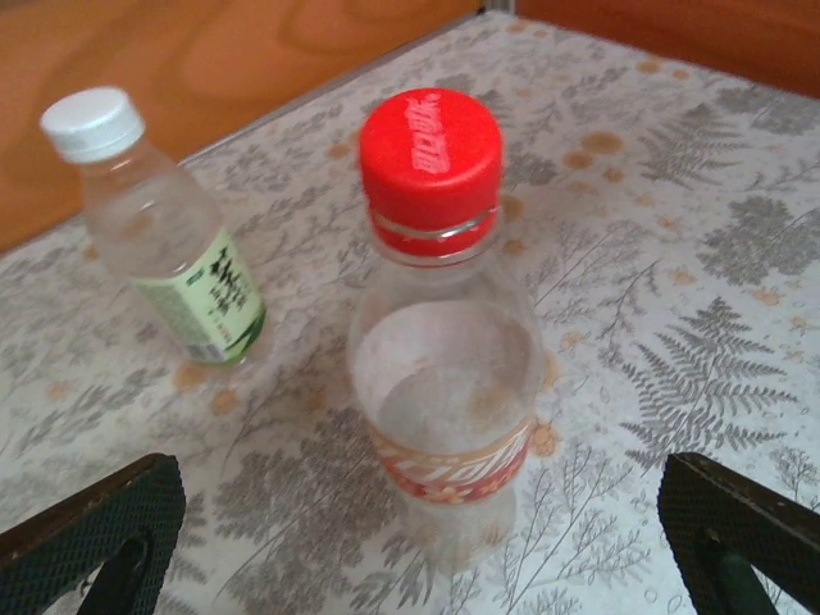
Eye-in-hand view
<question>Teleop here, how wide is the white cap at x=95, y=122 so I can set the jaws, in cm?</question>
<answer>3.9 cm</answer>
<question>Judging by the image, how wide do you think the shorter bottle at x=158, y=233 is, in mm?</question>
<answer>65 mm</answer>
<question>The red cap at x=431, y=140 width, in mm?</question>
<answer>27 mm</answer>
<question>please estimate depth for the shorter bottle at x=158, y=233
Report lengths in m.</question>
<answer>0.261 m</answer>
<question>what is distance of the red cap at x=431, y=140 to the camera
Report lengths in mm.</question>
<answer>95 mm</answer>
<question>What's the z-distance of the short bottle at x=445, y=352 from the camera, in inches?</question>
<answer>5.1 in</answer>
